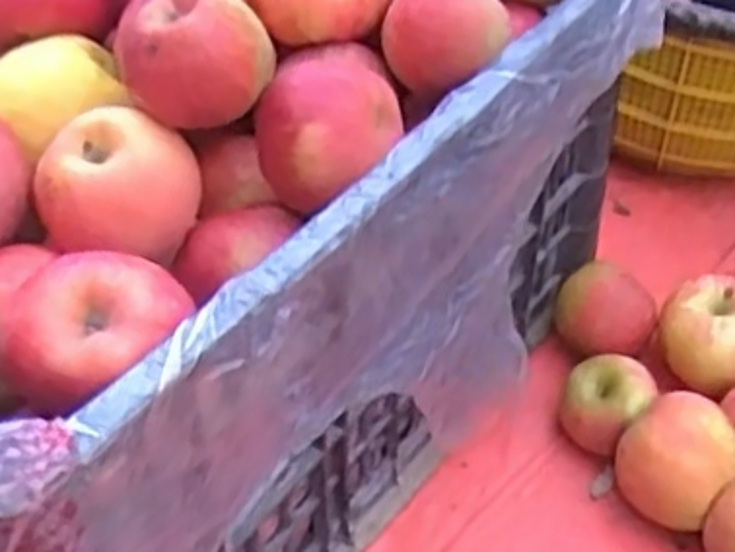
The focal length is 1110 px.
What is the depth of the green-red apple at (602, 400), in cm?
75.3
